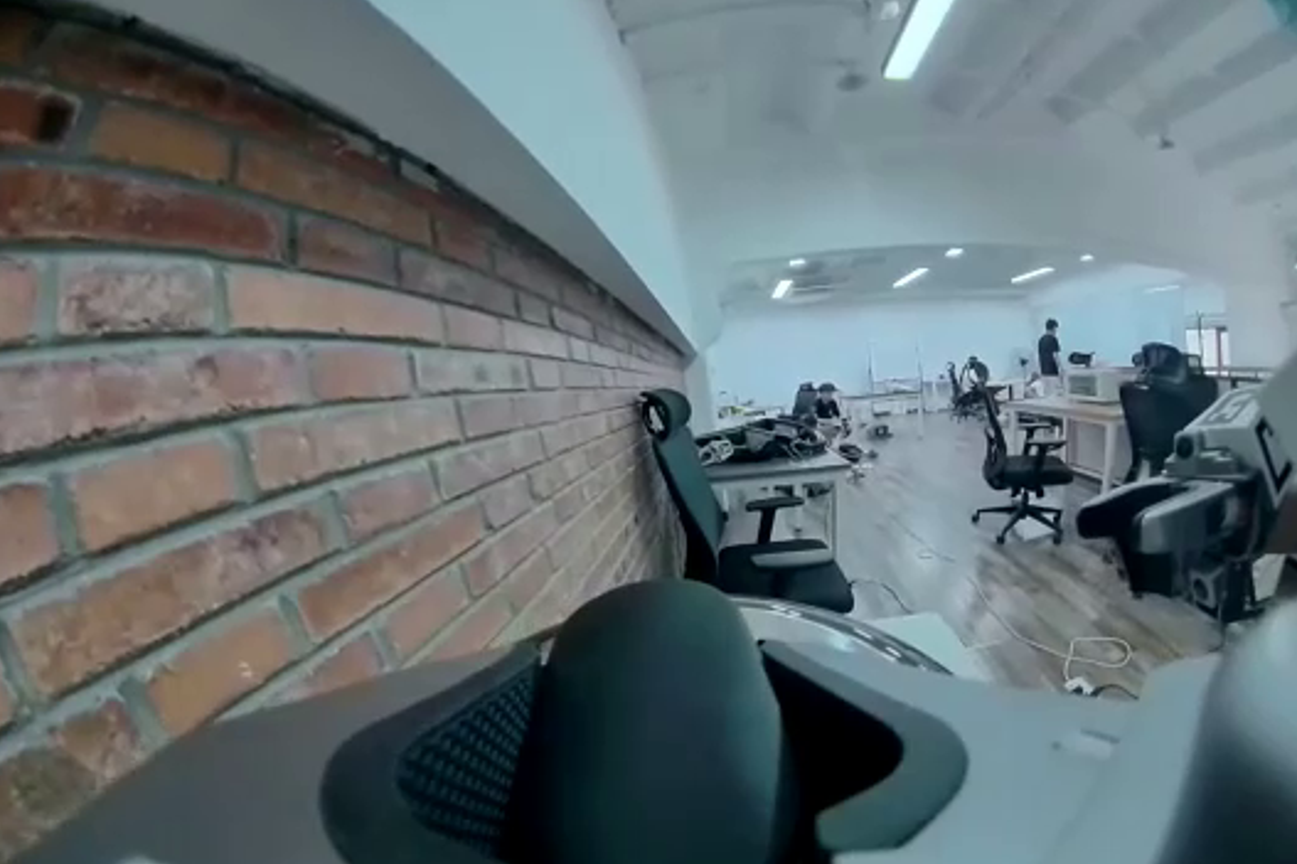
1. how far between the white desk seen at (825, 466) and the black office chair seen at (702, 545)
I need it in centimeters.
73.2 centimeters
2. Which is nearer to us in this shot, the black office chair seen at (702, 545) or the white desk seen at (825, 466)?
the black office chair
